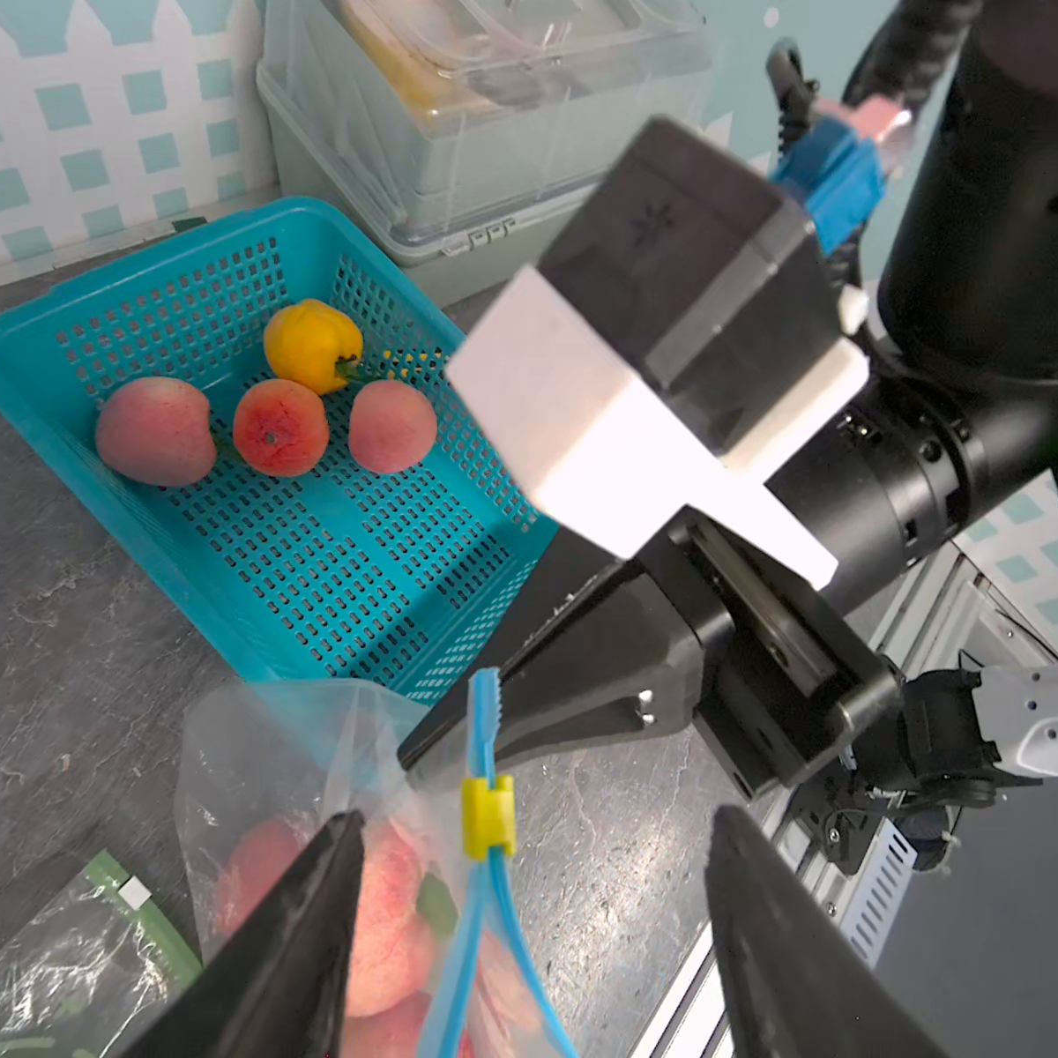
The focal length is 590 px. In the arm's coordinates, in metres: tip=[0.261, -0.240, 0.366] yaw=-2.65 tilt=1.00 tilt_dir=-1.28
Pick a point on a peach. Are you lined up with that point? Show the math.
Peach: pixel (153, 438)
Going straight down, the gripper lands at: (373, 859)
Gap right in the picture: about -0.180 m
Gap up in the picture: about 0.236 m
Picture right, in the arm's axes = (cos(yaw), sin(yaw)) = (cos(-2.65), sin(-2.65)) = (-0.882, -0.472)
Picture up, in the arm's axes = (-sin(yaw), cos(yaw)) = (0.472, -0.882)
Move = gap right * picture right + gap up * picture up = -0.180 * (-0.882, -0.472) + 0.236 * (0.472, -0.882) = (0.270, -0.123) m
Goal = tip + move = (0.261, -0.240) + (0.270, -0.123) = (0.531, -0.363) m
Distance to move = sqrt(0.270^2 + (-0.123)^2) = 0.297 m
Lined up (within 0.02 m)? 0.297 >= 0.02, so no
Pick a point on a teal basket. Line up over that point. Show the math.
Teal basket: pixel (342, 570)
Going straight down, the gripper lands at: (373, 859)
Gap right in the picture: about -0.047 m
Gap up in the picture: about 0.186 m
Picture right, in the arm's axes = (cos(yaw), sin(yaw)) = (cos(-2.65), sin(-2.65)) = (-0.882, -0.472)
Picture up, in the arm's axes = (-sin(yaw), cos(yaw)) = (0.472, -0.882)
Move = gap right * picture right + gap up * picture up = -0.047 * (-0.882, -0.472) + 0.186 * (0.472, -0.882) = (0.129, -0.142) m
Goal = tip + move = (0.261, -0.240) + (0.129, -0.142) = (0.390, -0.382) m
Distance to move = sqrt(0.129^2 + (-0.142)^2) = 0.192 m
Already lined up (within 0.02 m)? 0.192 >= 0.02, so no
